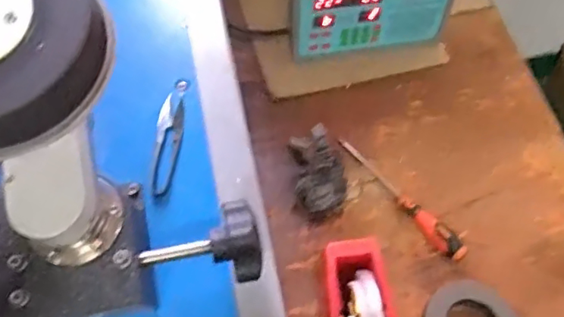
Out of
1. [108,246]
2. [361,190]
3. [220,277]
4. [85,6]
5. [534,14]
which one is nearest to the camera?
[85,6]

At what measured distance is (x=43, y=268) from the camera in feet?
1.351

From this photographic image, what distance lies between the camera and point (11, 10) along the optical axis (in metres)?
0.297

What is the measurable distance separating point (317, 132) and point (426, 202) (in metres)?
0.174

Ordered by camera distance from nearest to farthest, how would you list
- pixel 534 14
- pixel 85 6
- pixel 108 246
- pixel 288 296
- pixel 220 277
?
pixel 85 6 → pixel 108 246 → pixel 220 277 → pixel 288 296 → pixel 534 14

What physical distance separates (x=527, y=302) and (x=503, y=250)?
6.8 cm

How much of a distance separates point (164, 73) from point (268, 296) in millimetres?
239

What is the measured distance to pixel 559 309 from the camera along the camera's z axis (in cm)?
63.9

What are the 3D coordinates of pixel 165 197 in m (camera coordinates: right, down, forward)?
(-0.106, 0.035, 0.495)

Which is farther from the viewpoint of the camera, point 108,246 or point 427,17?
point 427,17

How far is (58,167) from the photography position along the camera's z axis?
1.217ft

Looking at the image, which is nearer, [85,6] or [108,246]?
[85,6]

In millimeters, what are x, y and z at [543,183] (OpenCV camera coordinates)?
(347, 33, 725)

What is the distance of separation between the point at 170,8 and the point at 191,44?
5.4cm

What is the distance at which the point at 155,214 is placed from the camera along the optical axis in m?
0.492

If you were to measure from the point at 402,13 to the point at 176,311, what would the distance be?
1.676ft

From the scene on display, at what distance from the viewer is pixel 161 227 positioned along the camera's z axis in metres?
0.490

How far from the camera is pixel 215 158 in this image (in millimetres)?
517

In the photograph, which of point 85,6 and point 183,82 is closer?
point 85,6

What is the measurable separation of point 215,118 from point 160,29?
0.119 m

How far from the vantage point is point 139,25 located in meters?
0.570

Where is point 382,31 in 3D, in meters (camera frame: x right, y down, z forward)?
(0.144, -0.182, 0.780)

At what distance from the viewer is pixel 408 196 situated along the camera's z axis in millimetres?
725
